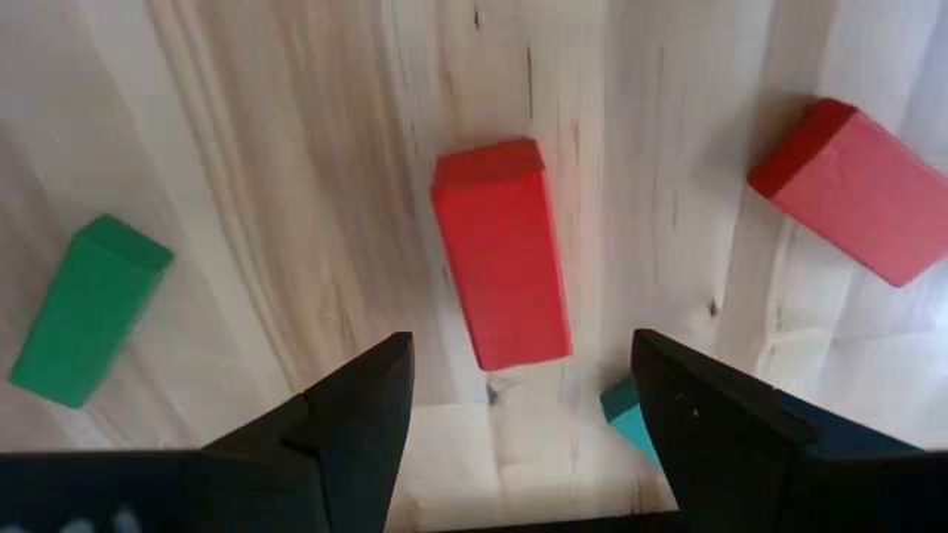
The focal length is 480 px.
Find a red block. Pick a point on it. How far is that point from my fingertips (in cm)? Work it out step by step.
Where the fingertips would meet: at (529, 350), depth ≈ 10.9 cm
Red block: at (501, 253), depth ≈ 12.9 cm
Forward = object depth - fingertip depth = 12.9 - 10.9 = 2.0 cm
Right of the fingertips ≈ -0.6 cm
Down from the fingertips ≈ -2.2 cm
Straight-line distance = √(forward² + right² + down²) = √(2.0² + (-0.6)² + (-2.2)²) = 3.0 cm
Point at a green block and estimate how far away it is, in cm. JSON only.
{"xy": [89, 310], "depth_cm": 15.9}
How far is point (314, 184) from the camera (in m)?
0.153
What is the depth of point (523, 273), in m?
0.132
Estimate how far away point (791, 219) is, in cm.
16.5
